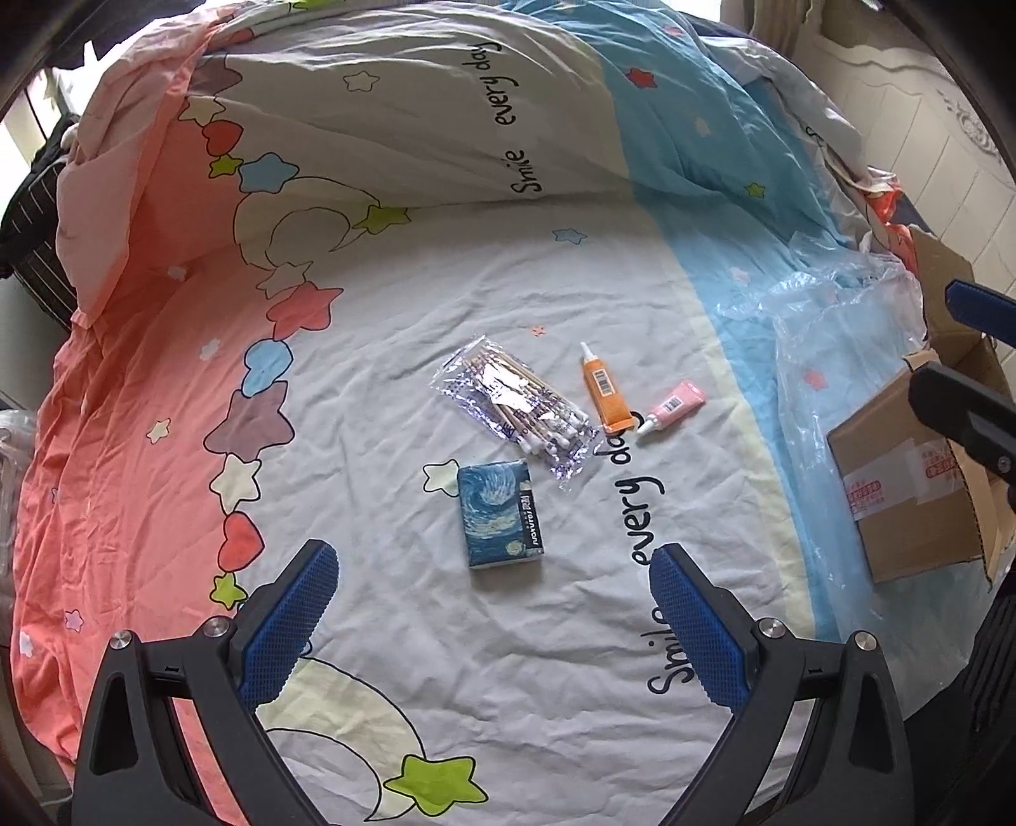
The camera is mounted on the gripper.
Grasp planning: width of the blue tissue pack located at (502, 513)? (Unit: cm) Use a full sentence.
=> The blue tissue pack located at (502, 513) is roughly 4.5 centimetres across.
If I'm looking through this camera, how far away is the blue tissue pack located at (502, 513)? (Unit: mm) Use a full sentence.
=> The camera is separated from the blue tissue pack located at (502, 513) by 233 millimetres.
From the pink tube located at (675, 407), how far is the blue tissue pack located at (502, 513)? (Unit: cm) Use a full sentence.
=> In the real scene, the pink tube located at (675, 407) and the blue tissue pack located at (502, 513) are separated by 15.6 centimetres, point to point.
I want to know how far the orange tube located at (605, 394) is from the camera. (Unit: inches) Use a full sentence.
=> The orange tube located at (605, 394) lies at roughly 11.1 inches from the camera.
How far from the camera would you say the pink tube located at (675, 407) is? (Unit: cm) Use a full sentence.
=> From the lens, the pink tube located at (675, 407) is about 27.6 centimetres away.
